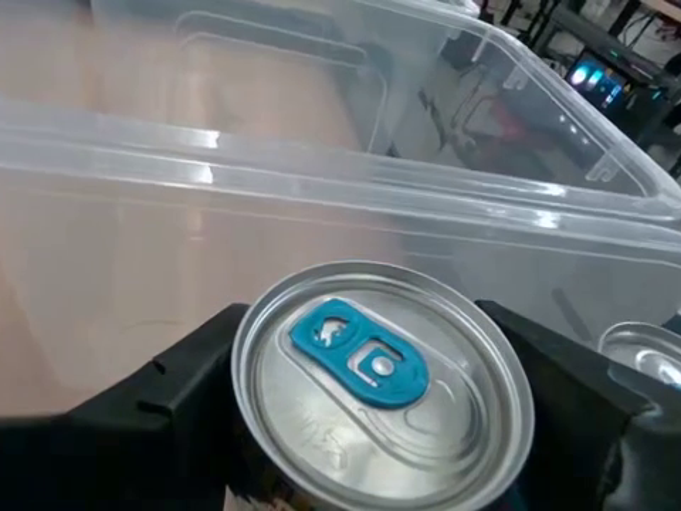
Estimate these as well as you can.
nearest pick (pixel (481, 182), the teal-tabbed soda can at (379, 383)) - The teal-tabbed soda can at (379, 383)
